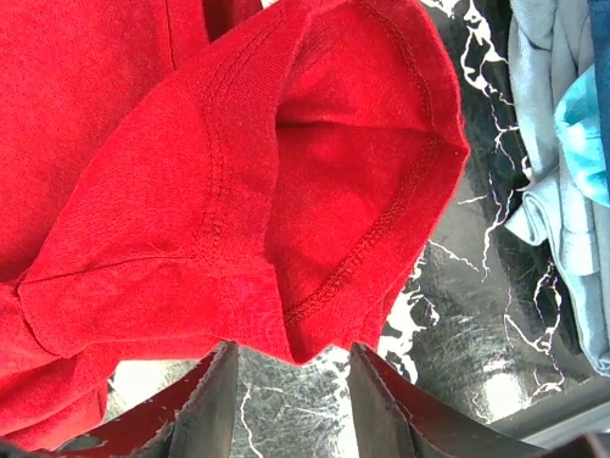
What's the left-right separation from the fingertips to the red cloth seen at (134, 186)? Left 2.1 inches.
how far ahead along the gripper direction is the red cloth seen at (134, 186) 2.0 inches.
